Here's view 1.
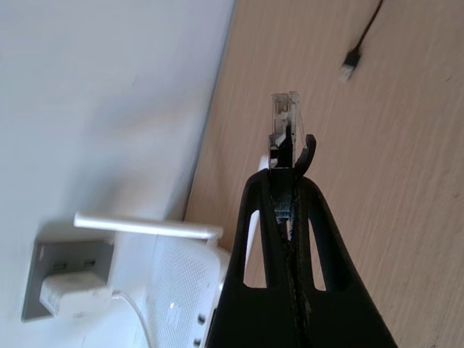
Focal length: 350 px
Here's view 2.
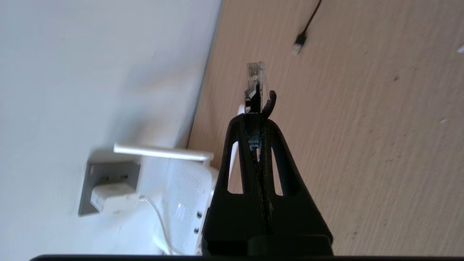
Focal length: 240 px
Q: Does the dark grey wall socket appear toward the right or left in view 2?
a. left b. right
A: a
